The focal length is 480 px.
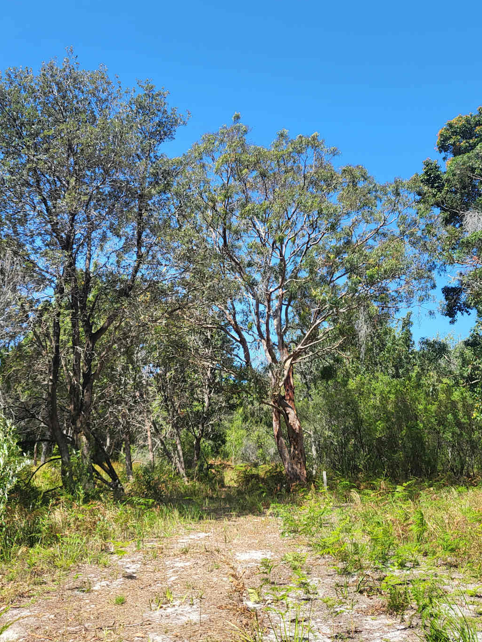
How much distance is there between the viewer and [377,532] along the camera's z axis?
7232mm

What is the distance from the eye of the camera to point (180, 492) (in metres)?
15.4

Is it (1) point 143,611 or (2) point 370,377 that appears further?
(2) point 370,377

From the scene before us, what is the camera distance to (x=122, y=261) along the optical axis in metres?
11.2

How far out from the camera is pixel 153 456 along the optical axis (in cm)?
2087

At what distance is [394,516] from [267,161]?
10097 mm

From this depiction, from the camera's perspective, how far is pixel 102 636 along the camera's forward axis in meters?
4.40

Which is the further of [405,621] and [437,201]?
[437,201]

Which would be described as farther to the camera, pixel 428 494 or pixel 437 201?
pixel 437 201

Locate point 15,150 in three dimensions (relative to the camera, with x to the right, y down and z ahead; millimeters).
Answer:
(-4914, -3716, 10192)

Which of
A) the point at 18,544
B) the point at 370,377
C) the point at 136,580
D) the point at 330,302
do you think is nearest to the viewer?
the point at 136,580

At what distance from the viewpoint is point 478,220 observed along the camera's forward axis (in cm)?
1457

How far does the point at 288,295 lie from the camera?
50.2 feet

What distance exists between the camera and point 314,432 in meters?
20.1

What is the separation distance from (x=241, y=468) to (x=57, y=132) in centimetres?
1587

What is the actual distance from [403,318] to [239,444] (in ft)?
57.0

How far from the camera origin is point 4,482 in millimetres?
7124

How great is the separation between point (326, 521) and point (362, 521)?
2.37 ft

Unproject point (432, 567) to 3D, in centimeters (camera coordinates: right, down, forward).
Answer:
(231, 298, 603)

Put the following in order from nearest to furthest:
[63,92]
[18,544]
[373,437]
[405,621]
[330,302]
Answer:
1. [405,621]
2. [18,544]
3. [63,92]
4. [330,302]
5. [373,437]

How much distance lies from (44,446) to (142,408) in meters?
5.01

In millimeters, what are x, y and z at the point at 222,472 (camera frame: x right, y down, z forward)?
(-820, 6593, 21097)

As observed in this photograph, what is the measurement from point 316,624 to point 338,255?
10.3 m
